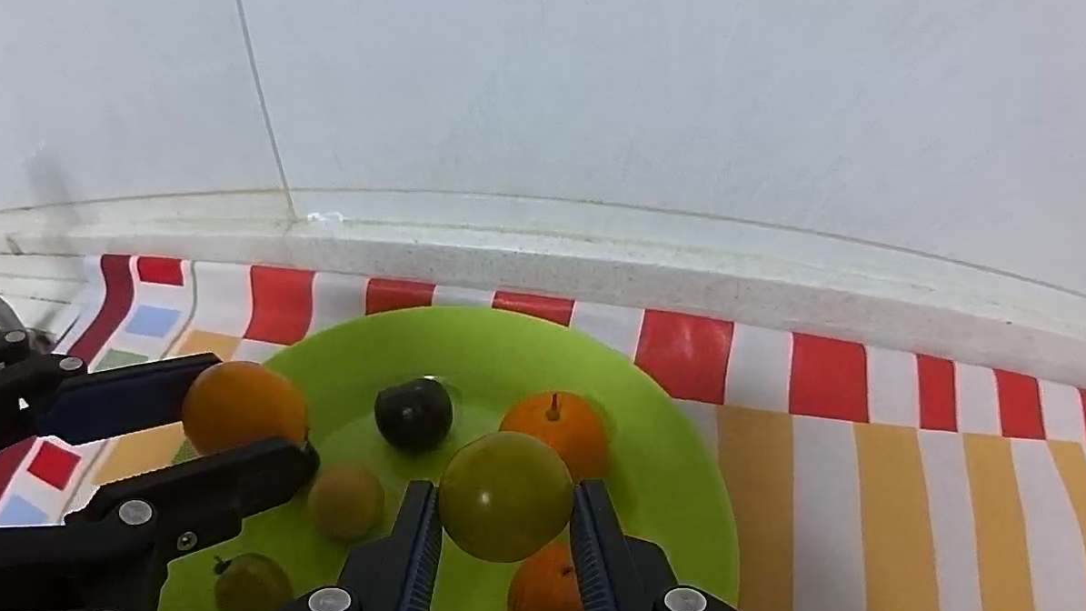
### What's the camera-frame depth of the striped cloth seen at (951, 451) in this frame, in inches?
8.1 in

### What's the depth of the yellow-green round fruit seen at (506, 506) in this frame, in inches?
4.4 in

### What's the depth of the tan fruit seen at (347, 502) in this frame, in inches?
7.5 in

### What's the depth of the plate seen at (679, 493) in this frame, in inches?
7.4 in

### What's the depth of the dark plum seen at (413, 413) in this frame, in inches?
8.2 in

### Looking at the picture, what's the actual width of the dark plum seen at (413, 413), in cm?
3.1 cm

